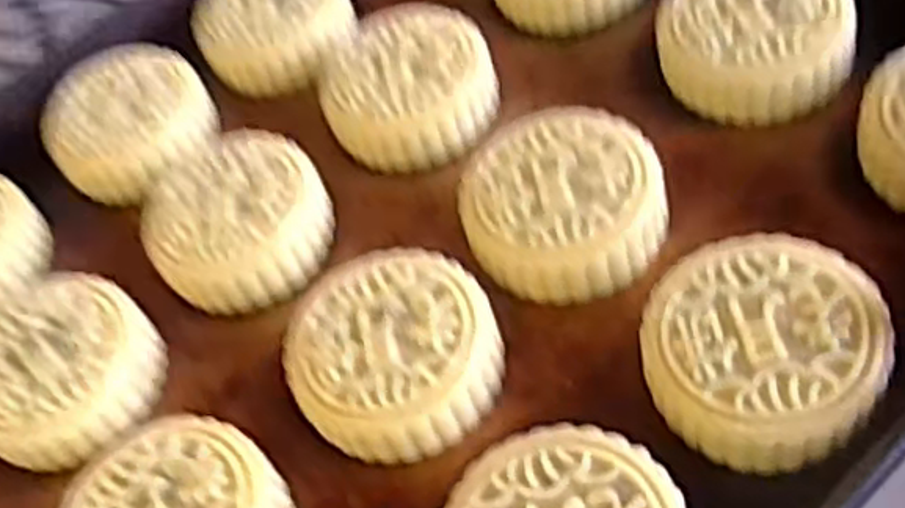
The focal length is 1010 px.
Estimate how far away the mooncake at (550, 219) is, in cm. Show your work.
Endpoints: (457, 206), (670, 206)
Actual size ≈ 7.7 cm
Size in the image = 670 - 457 = 213 px
Depth = focal length * actual size / size in the image = 1010 * 7.7 / 213 = 36.5 cm
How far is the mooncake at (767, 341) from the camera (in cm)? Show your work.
Endpoints: (640, 354), (894, 354)
Actual size ≈ 7.8 cm
Size in the image = 894 - 640 = 254 px
Depth = focal length * actual size / size in the image = 1010 * 7.8 / 254 = 31.0 cm
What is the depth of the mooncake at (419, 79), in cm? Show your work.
Endpoints: (316, 89), (499, 89)
Actual size ≈ 7.7 cm
Size in the image = 499 - 316 = 183 px
Depth = focal length * actual size / size in the image = 1010 * 7.7 / 183 = 42.5 cm
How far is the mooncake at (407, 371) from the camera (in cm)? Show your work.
Endpoints: (282, 357), (504, 357)
Actual size ≈ 7.6 cm
Size in the image = 504 - 282 = 222 px
Depth = focal length * actual size / size in the image = 1010 * 7.6 / 222 = 34.6 cm
